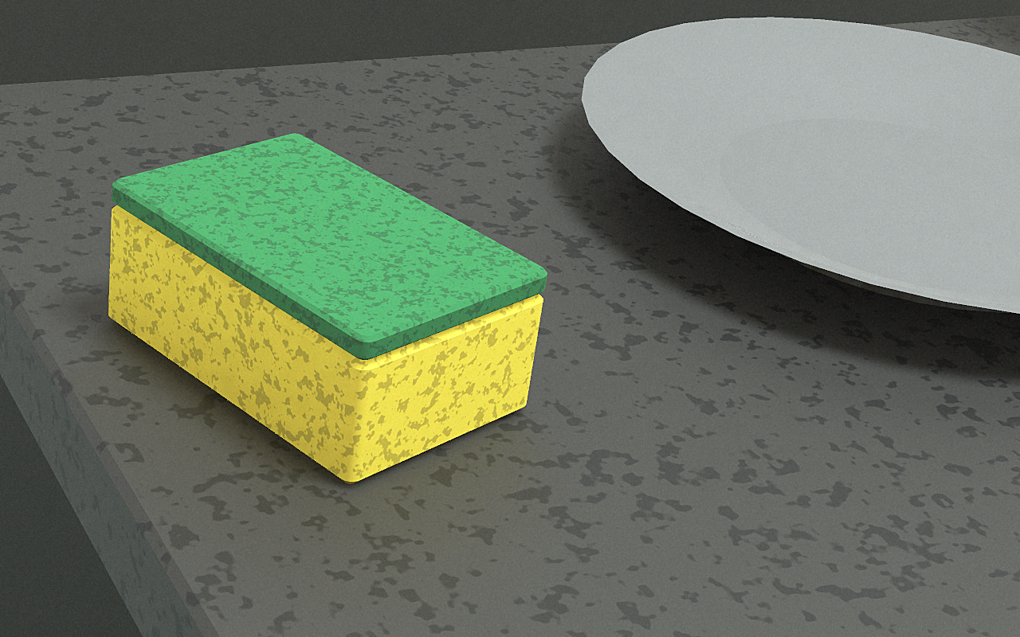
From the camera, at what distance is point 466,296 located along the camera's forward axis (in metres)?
0.405

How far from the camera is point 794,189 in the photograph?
0.572 meters

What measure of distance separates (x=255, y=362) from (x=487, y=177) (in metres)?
0.165

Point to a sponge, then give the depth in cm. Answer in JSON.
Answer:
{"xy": [324, 301], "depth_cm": 39.4}

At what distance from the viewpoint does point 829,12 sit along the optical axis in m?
1.113

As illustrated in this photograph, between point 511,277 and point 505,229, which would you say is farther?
point 505,229

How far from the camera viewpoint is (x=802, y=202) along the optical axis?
1.851ft

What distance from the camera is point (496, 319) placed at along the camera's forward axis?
1.357 ft

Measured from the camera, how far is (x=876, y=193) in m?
0.578

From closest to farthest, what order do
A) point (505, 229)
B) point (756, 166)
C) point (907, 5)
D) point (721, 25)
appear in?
1. point (505, 229)
2. point (756, 166)
3. point (721, 25)
4. point (907, 5)

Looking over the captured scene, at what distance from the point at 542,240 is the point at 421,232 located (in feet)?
0.325

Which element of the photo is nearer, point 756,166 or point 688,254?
point 688,254

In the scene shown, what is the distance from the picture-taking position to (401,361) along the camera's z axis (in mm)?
394

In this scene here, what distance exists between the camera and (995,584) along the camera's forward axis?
40.3cm

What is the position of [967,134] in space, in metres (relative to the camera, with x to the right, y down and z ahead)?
(0.162, -0.065, 0.633)

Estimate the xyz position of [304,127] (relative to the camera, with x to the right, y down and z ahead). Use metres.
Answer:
(-0.066, -0.061, 0.574)

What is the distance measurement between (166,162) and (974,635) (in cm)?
27.8

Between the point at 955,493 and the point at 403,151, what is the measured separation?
8.52 inches
